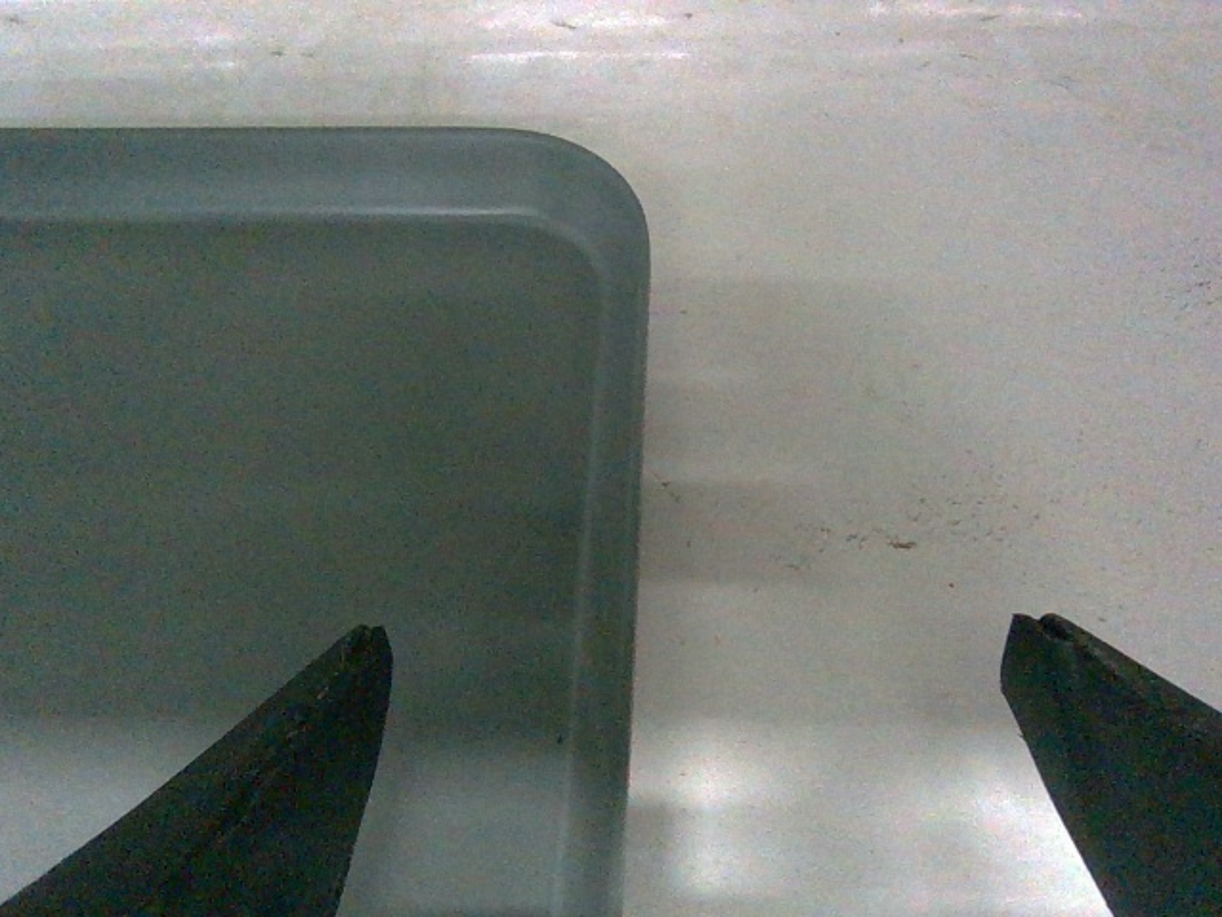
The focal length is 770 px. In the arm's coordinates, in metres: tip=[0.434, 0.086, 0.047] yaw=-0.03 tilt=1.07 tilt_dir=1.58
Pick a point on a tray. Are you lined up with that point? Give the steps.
Tray: pixel (325, 371)
Spot straight below the gripper: (695, 688)
Error right in the image ≈ -0.074 m
Error up in the image ≈ 0.066 m
Image right, in the arm's axes = (cos(yaw), sin(yaw)) = (cos(-0.03), sin(-0.03)) = (1.000, -0.030)
Image up, in the arm's axes = (-sin(yaw), cos(yaw)) = (0.030, 1.000)
Move = error right × image right + error up × image up = -0.074 × (1.000, -0.030) + 0.066 × (0.030, 1.000) = (-0.072, 0.068) m
Goal = tip + move = (0.434, 0.086) + (-0.072, 0.068) = (0.362, 0.154) m
Length of the move = √((-0.072)² + 0.068²) = 0.099 m
Lined up (within 0.02 m)? 0.099 ≥ 0.02, so no
